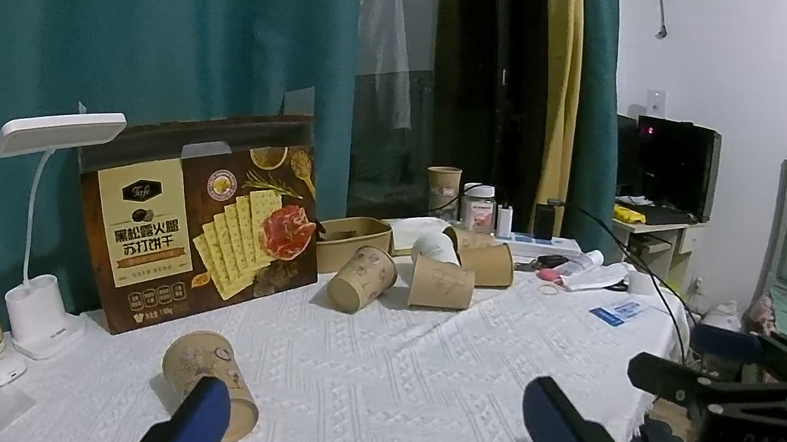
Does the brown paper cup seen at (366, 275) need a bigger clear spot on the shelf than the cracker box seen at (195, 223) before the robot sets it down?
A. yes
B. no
B
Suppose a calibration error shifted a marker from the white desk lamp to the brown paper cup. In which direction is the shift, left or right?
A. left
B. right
B
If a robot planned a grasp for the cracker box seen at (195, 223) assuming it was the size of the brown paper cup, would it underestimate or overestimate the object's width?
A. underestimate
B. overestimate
A
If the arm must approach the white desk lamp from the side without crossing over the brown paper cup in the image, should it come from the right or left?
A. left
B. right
A
